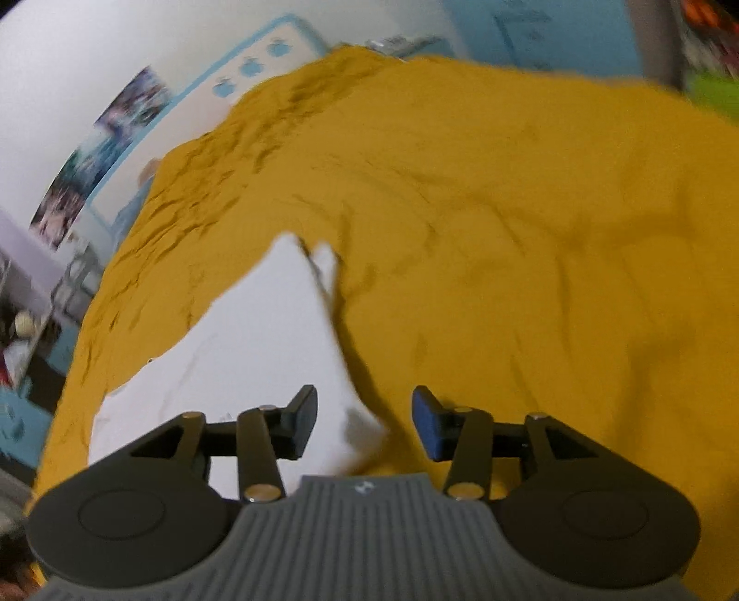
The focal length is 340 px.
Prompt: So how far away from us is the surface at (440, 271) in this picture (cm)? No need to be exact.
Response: Approximately 25 cm.

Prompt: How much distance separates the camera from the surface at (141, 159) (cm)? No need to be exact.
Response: Approximately 149 cm.

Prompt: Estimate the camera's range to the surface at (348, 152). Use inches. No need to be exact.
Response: Approximately 20 in.

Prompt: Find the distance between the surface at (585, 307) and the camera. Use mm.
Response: Approximately 168 mm.

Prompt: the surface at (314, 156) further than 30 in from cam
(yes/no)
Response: No.

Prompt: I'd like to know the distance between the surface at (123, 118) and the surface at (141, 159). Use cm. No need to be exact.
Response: Approximately 29 cm.

